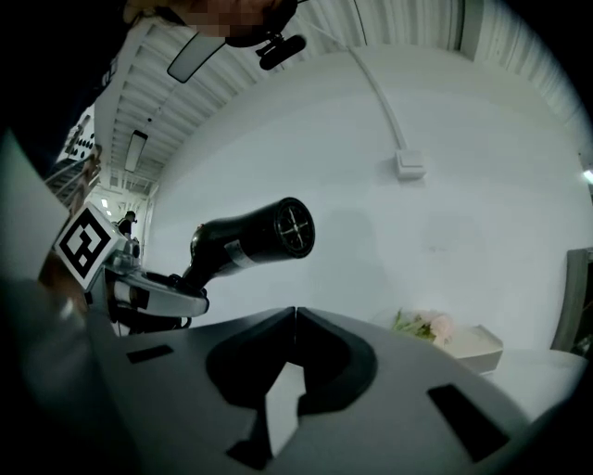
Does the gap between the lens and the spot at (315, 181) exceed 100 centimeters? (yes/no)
No.
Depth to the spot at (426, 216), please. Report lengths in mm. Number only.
330
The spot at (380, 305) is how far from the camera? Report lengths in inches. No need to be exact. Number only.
14
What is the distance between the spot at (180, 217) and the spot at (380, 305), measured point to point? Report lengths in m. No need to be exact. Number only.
1.46
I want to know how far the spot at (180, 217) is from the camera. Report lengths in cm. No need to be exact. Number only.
98
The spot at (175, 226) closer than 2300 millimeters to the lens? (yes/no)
Yes.
